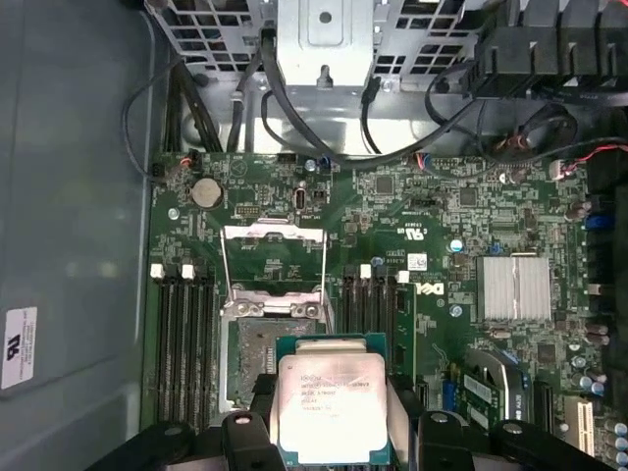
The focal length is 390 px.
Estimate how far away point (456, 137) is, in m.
0.28
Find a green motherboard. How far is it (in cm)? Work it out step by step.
Pixel: (408, 233)
Edge pixels: (147, 291), (585, 291)
Apparent span = 585 - 147 = 438 px
Physical span ≈ 29.8 cm
Distance = focal length * physical span / apparent span = 390 * 29.8 / 438 = 26.5 cm
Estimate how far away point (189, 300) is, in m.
0.26
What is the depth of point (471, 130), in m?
0.27
